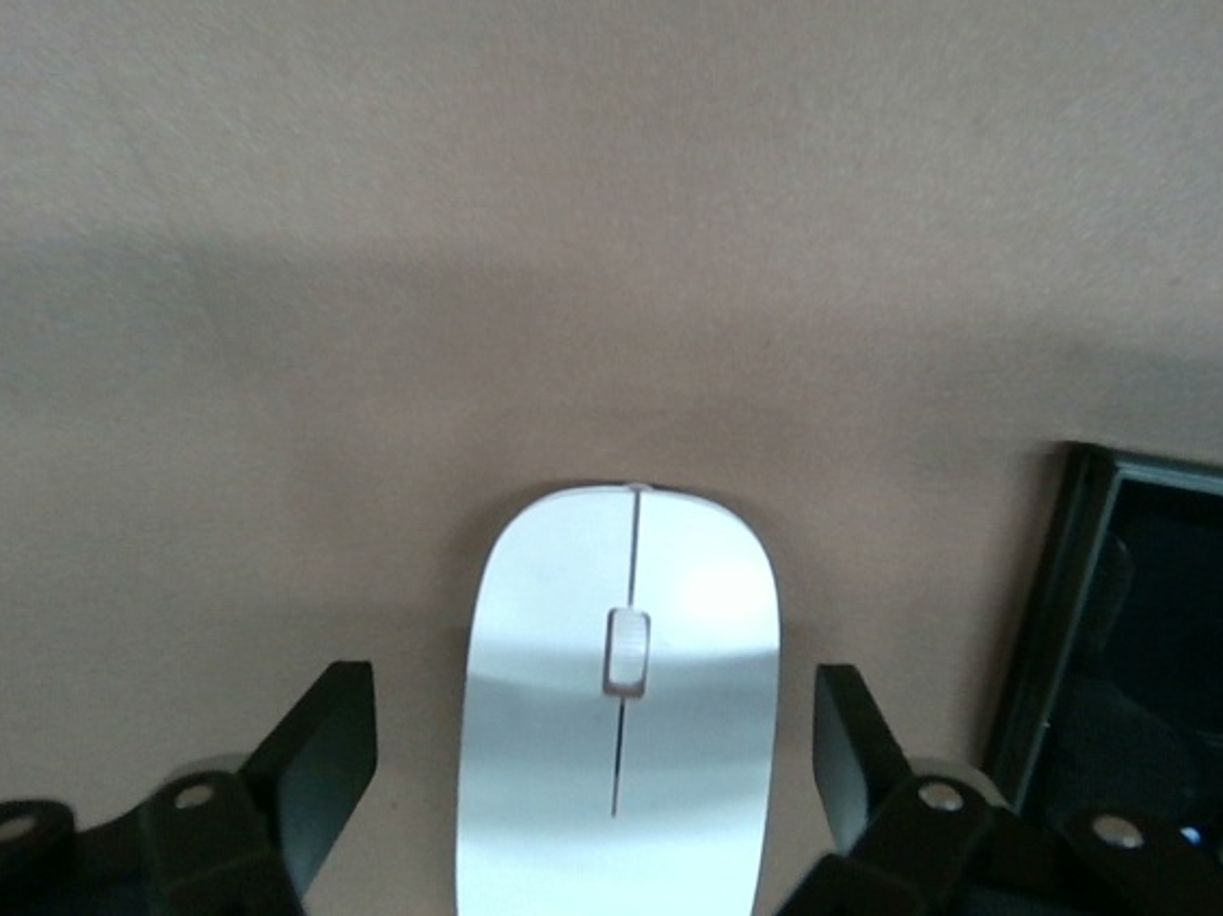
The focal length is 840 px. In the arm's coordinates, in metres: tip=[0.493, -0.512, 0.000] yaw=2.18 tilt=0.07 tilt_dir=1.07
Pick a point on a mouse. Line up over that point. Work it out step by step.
Mouse: at (623, 651)
Going straight down, the gripper lands at: (593, 723)
Error right in the picture ≈ 0.006 m
Error up in the picture ≈ 0.020 m
Picture right, in the arm's axes = (cos(yaw), sin(yaw)) = (cos(2.18), sin(2.18)) = (-0.572, 0.820)
Picture up, in the arm's axes = (-sin(yaw), cos(yaw)) = (-0.820, -0.572)
Move = error right × picture right + error up × picture up = 0.006 × (-0.572, 0.820) + 0.020 × (-0.820, -0.572) = (-0.020, -0.007) m
Goal = tip + move = (0.493, -0.512) + (-0.020, -0.007) = (0.473, -0.519) m
Length of the move = √((-0.020)² + (-0.007)²) = 0.021 m
Lined up already (within 0.02 m)? 0.021 ≥ 0.02, so no
